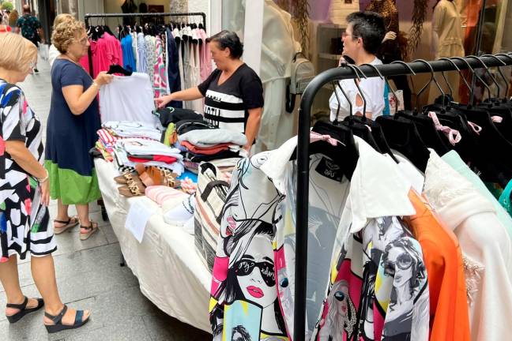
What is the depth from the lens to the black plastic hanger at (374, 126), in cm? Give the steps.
Opposite edges: (386, 80), (395, 161)
Physical size parallel to the image plane ≈ 20.8 cm
Size in pixels = √((395 − 386)² + (161 − 80)²) = 81 px
Focal length ≈ 450 px
Distance = focal length × physical size / size in pixels = 450 × 20.8 / 81 = 115.6 cm
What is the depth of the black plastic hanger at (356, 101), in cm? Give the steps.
Opposite edges: (328, 101), (385, 101)
Physical size parallel to the image plane ≈ 14.0 cm
Size in pixels = 385 − 328 = 57 px
Distance = focal length × physical size / size in pixels = 450 × 14.0 / 57 = 110.5 cm
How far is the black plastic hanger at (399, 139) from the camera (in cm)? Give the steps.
Opposite edges: (395, 113), (424, 171)
Physical size parallel to the image plane ≈ 17.6 cm
Size in pixels = √((424 − 395)² + (171 − 113)²) = 65 px
Distance = focal length × physical size / size in pixels = 450 × 17.6 / 65 = 121.8 cm
